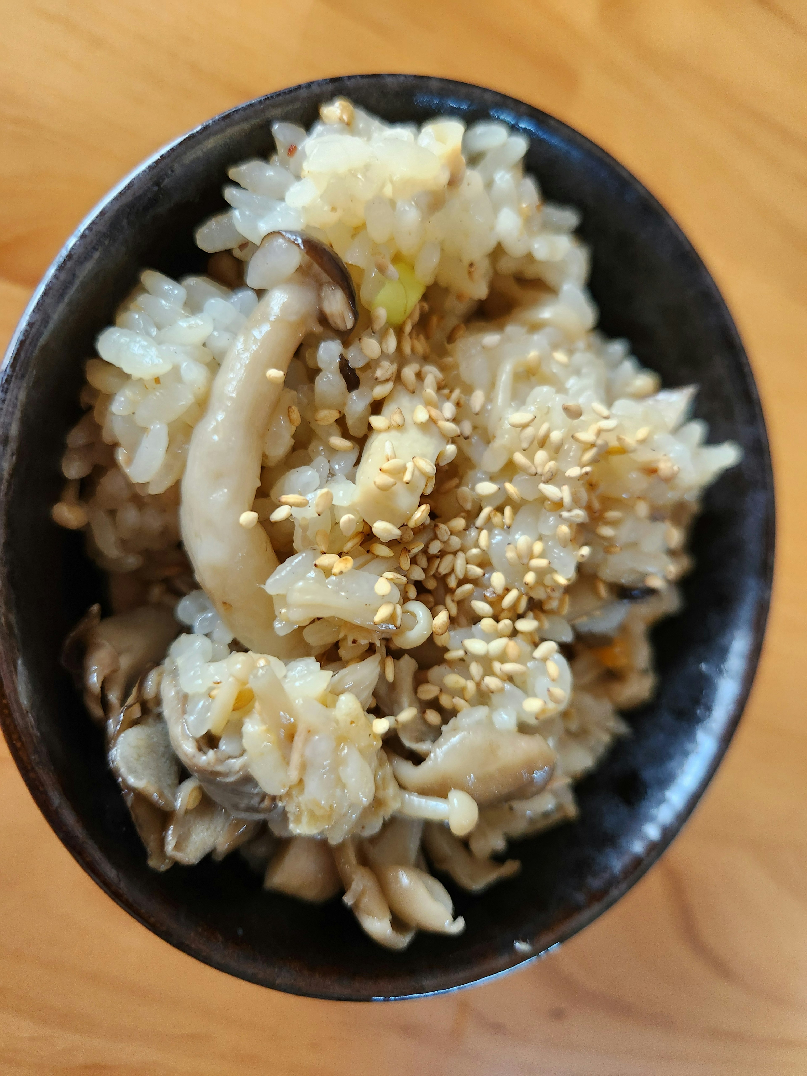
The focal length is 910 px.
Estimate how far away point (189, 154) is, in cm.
10.7
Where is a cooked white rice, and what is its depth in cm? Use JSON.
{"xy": [383, 526], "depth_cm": 10.7}
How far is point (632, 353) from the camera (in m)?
0.137
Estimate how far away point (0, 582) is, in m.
0.100
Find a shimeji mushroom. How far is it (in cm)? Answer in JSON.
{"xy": [242, 442], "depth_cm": 10.5}
